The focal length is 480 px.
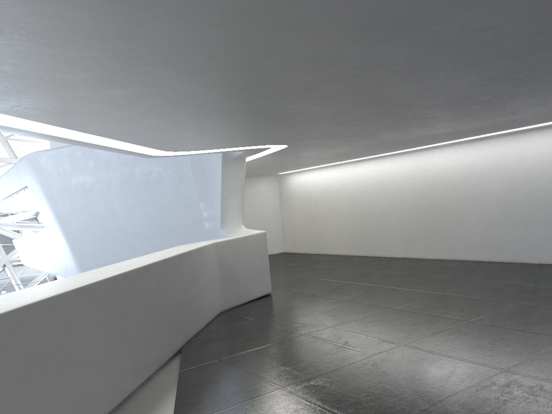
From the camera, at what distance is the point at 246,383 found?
661 cm

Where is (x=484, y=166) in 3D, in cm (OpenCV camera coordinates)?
(649, -125, 1490)

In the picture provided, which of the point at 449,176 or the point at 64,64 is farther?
the point at 449,176

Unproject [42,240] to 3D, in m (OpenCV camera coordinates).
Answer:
(-13.11, 1.86, 26.82)

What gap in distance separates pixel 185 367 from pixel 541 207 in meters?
11.1

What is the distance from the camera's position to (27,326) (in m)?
4.75

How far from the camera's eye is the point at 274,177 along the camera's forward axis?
2367 cm

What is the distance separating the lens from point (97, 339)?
5.97 m

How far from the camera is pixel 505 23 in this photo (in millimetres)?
4618

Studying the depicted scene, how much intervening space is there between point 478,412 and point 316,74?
13.6 ft

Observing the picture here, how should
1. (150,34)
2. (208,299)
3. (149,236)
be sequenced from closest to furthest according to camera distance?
(150,34), (208,299), (149,236)

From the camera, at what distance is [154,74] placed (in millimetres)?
4738

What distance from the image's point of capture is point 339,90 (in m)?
6.60

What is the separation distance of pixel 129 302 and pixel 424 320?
17.6ft

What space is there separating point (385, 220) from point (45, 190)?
14.9 meters

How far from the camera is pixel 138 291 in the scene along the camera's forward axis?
7.22 meters

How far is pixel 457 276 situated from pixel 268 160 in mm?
6826

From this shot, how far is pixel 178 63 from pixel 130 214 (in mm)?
15032

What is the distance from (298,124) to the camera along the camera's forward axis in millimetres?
9020

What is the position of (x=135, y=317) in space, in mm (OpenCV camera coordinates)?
(-2067, 1630, 7036)

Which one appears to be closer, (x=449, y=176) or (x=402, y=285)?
(x=402, y=285)

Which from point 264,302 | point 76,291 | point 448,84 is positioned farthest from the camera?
point 264,302

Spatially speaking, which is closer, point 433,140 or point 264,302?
point 264,302
